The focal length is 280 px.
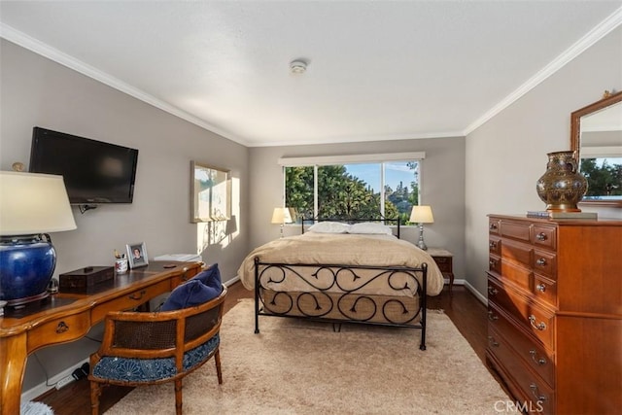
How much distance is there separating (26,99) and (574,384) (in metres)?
3.95

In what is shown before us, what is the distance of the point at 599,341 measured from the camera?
59.1 inches

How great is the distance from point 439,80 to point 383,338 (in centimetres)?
265

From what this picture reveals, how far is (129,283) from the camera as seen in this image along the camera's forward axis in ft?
6.82

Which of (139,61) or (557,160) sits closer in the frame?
(557,160)

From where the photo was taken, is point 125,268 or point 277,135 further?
point 277,135

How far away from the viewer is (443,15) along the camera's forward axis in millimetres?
1772

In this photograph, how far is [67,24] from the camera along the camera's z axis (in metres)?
1.88

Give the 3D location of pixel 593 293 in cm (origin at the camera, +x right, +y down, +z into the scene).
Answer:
(153, 46, 151)

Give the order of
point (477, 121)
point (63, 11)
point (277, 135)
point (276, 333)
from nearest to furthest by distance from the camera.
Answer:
point (63, 11) → point (276, 333) → point (477, 121) → point (277, 135)

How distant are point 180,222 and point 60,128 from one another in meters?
1.66

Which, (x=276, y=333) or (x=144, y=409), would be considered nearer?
(x=144, y=409)

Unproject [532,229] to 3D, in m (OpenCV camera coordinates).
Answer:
(1.42, 0.14, 1.79)

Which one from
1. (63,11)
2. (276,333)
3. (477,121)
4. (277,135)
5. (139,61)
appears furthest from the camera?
(277,135)

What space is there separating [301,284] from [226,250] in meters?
2.32

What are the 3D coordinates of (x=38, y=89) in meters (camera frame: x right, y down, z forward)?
(-2.06, -0.89, 2.10)

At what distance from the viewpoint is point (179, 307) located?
68.2 inches

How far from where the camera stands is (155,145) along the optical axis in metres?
3.25

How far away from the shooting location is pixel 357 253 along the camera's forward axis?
2.83m

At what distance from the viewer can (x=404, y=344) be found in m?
2.73

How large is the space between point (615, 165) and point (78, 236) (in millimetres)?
4005

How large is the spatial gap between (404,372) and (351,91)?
8.96ft

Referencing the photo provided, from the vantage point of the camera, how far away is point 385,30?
6.36ft
